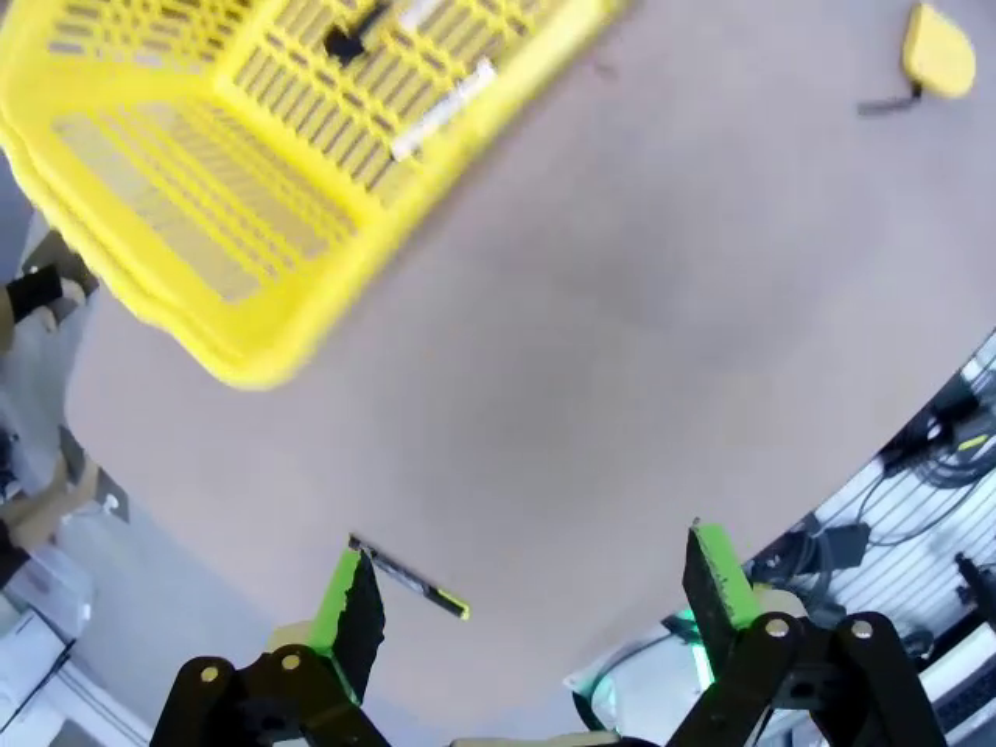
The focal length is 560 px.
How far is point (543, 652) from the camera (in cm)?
50.5
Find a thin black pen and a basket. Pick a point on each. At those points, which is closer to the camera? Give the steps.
Thin black pen: pixel (406, 576), depth ≈ 48.9 cm
Basket: pixel (235, 203), depth ≈ 28.1 cm
Comparison: 28.1 < 48.9
Closer: basket
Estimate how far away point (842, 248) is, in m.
0.331
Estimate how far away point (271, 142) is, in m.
0.348
